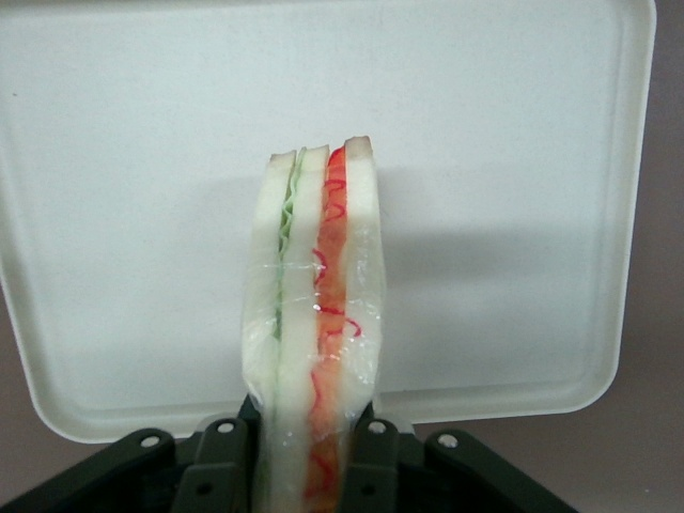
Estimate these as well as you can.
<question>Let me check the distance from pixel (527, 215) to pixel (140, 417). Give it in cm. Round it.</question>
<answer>~29 cm</answer>
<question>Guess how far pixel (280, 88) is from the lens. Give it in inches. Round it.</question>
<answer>~9 in</answer>
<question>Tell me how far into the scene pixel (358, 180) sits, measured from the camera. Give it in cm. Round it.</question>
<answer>~17 cm</answer>
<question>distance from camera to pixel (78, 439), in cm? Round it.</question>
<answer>~28 cm</answer>
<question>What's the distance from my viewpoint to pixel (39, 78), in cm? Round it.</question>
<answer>~23 cm</answer>
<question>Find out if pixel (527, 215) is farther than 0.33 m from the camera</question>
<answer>No</answer>
